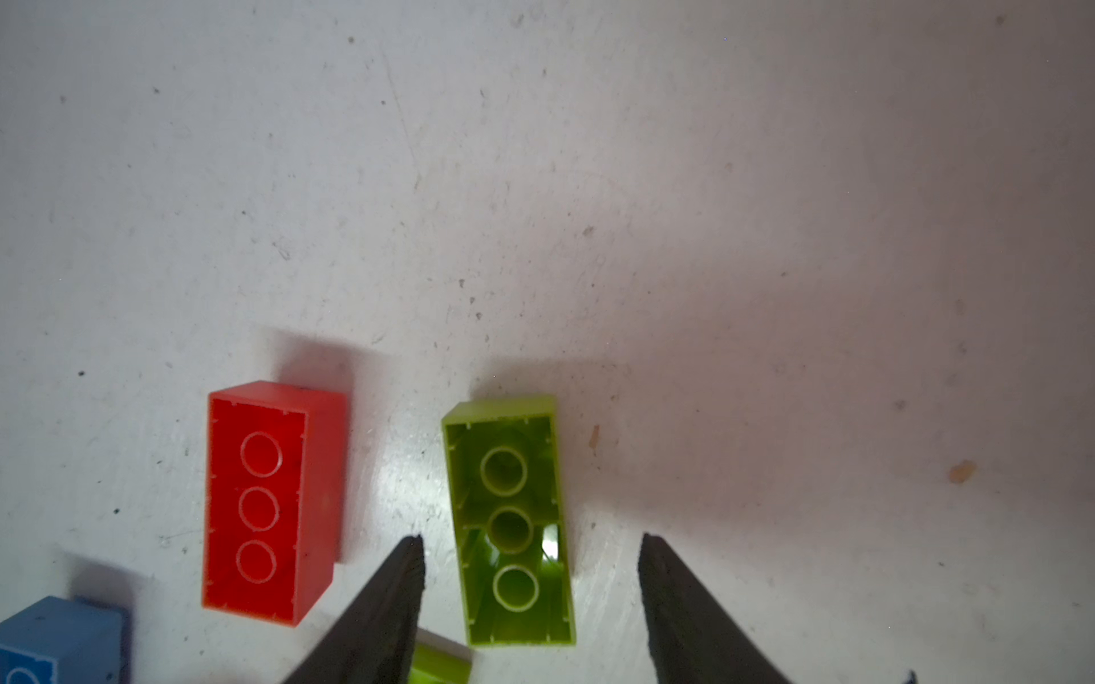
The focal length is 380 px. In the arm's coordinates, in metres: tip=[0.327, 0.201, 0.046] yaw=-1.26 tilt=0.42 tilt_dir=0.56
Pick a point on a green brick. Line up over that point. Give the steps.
Green brick: pixel (499, 433)
Spot straight below the gripper: (528, 523)
Offset right in the image ≈ -0.009 m
Offset up in the image ≈ 0.023 m
Image right, in the arm's axes = (cos(yaw), sin(yaw)) = (cos(-1.26), sin(-1.26)) = (0.306, -0.952)
Image up, in the arm's axes = (-sin(yaw), cos(yaw)) = (0.952, 0.306)
Move = offset right × image right + offset up × image up = -0.009 × (0.306, -0.952) + 0.023 × (0.952, 0.306) = (0.019, 0.016) m
Goal = tip + move = (0.327, 0.201) + (0.019, 0.016) = (0.346, 0.217) m
Distance to move = √(0.019² + 0.016²) = 0.025 m
Lined up before moving (within 0.02 m)? 0.025 ≥ 0.02, so no
